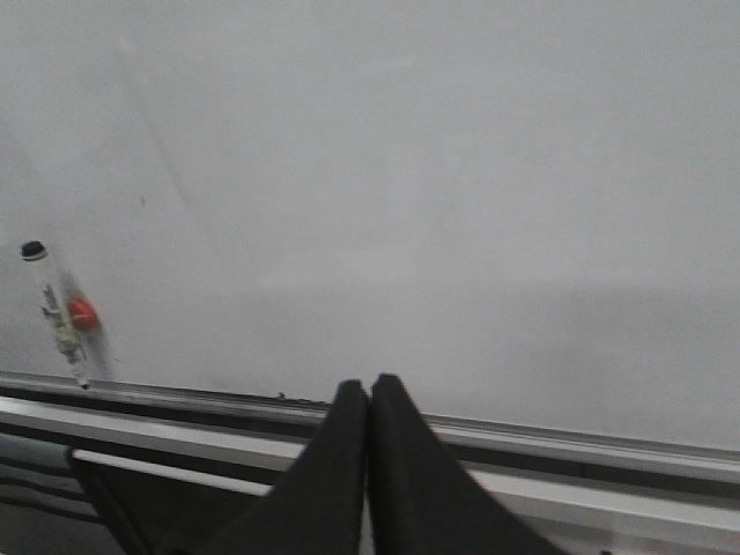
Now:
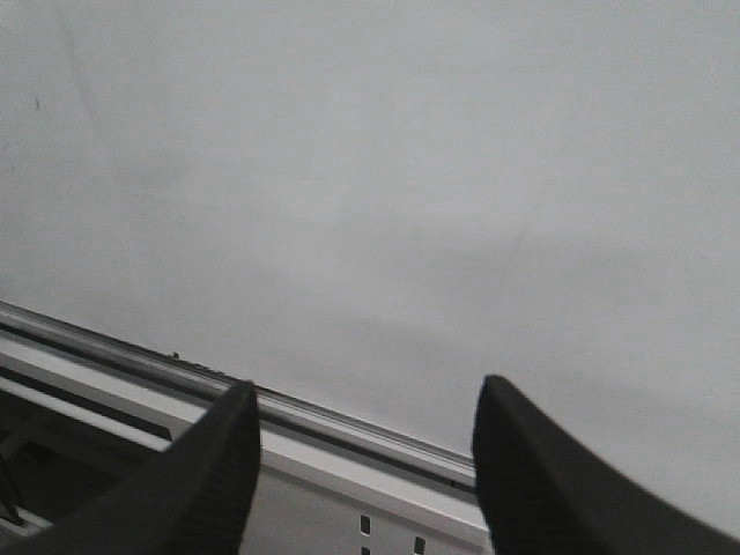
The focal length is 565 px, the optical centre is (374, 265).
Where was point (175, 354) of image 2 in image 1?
[281, 394]
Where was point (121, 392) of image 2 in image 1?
[244, 445]
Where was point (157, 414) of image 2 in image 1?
[277, 458]
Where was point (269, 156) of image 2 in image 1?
[320, 189]
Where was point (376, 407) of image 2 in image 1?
[464, 402]
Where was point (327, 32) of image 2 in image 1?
[341, 74]
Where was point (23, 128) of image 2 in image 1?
[134, 223]
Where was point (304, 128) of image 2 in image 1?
[341, 157]
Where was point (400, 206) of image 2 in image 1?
[433, 200]
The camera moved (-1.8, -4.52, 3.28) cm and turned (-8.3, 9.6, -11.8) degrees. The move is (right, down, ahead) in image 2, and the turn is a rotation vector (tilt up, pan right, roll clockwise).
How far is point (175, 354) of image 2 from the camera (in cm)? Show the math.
In image 1: (281, 394)
Lens distortion: small
Without the rotation = (281, 394) rotated by (8.3, -9.6, 11.8) degrees = (166, 282)
Parallax in y = 282 − 354 = -72 px
Pixels from centre = 282 − 265 = 17 px
Depth = (focal length × move down − pixels from centre × move ahead) ÷ parallax = (565 × (-4.52) − 17 × 3.28) ÷ (-72) = (-2553.8 − 55.76) ÷ (-72) = -2609.56 ÷ (-72) = 36.2 cm
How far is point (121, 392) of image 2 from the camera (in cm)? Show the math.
In image 1: (244, 445)
Lens distortion: small
Without the rotation = (244, 445) rotated by (8.3, -9.6, 11.8) degrees = (118, 326)
Parallax in y = 326 − 392 = -66 px
Pixels from centre = 326 − 265 = 61 px
Depth = (focal length × move down − pixels from centre × move ahead) ÷ parallax = (565 × (-4.52) − 61 × 3.28) ÷ (-66) = (-2553.8 − 200.08) ÷ (-66) = -2753.88 ÷ (-66) = 41.7 cm
